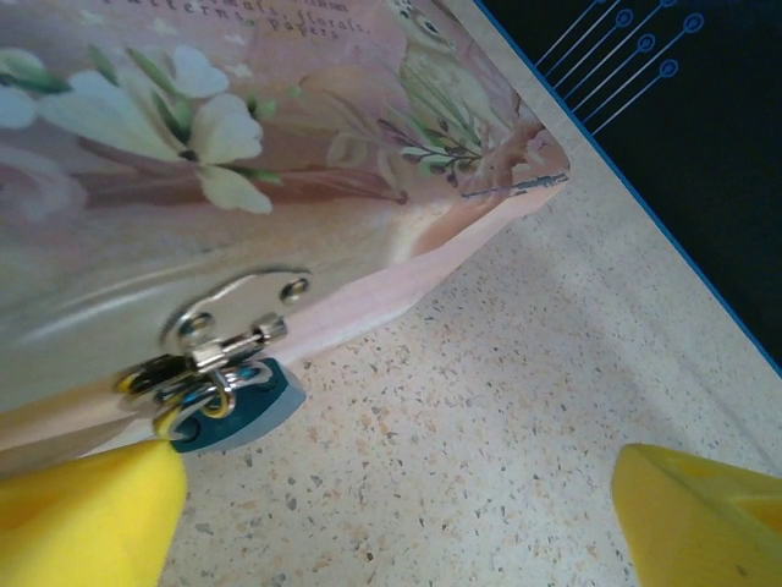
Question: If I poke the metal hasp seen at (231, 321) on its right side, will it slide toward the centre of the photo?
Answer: No.

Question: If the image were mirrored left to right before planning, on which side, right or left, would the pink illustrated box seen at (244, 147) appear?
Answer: Right.

